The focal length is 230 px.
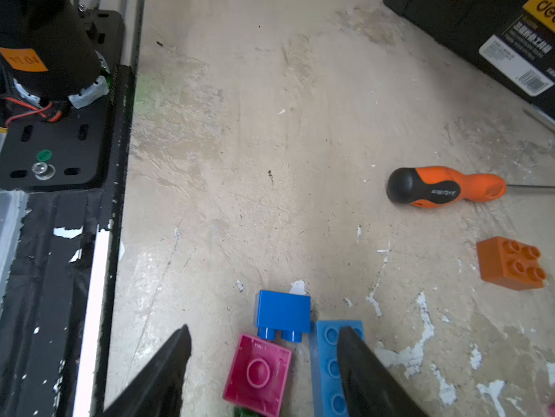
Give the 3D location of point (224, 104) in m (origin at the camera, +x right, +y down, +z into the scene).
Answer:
(-0.054, -0.098, 0.232)

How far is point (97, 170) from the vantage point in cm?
17.3

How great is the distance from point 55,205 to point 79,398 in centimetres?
12.3

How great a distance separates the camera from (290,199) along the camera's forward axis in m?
0.204

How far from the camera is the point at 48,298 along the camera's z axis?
0.469 feet

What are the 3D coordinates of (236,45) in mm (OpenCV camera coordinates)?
(-48, -176, 268)

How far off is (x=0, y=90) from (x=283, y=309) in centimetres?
26.2

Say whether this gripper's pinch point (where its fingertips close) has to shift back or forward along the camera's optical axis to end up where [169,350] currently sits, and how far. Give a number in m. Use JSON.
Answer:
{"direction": "back", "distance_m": 0.019}

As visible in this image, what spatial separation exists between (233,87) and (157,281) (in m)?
0.190

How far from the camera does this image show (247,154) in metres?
0.214

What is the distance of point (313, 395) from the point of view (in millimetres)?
150

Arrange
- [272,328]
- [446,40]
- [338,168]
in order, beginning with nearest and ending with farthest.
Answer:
[272,328], [338,168], [446,40]

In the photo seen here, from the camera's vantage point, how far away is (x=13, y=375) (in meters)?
0.126

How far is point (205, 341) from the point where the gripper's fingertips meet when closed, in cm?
7.8

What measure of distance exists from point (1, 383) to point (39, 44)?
0.647 ft

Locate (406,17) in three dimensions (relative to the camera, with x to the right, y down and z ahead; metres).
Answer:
(0.184, -0.254, 0.347)

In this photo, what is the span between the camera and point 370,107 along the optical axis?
26.5 centimetres

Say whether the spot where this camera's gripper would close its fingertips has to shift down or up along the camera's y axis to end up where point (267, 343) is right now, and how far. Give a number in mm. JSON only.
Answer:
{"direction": "down", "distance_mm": 23}

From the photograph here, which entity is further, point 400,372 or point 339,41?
point 339,41

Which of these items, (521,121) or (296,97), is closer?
(296,97)

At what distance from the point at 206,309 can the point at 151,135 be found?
149 mm

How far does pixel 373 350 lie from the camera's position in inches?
6.69

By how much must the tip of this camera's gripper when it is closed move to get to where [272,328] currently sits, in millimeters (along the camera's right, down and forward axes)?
(3, 14, 39)

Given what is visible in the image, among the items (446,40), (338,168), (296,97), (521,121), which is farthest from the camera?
(446,40)

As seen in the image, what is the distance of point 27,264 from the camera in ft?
0.483

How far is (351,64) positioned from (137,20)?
0.835 ft

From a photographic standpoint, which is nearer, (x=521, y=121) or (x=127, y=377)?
(x=127, y=377)
